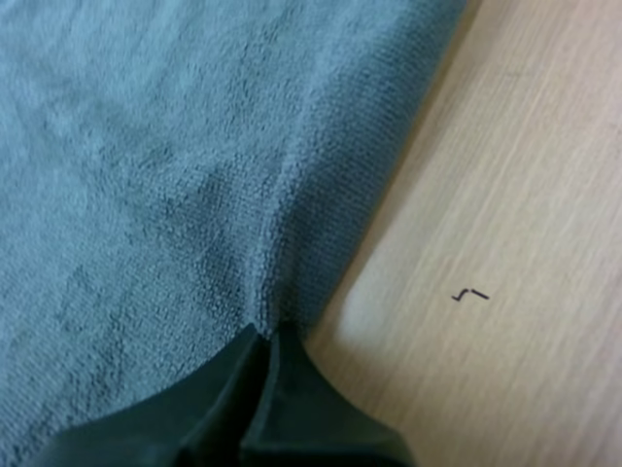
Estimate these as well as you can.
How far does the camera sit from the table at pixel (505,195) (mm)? 108 millimetres
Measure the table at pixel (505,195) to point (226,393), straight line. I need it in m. 0.091 metres
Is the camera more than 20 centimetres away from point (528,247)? no
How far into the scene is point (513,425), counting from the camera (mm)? 93 millimetres
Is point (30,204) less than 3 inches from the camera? no
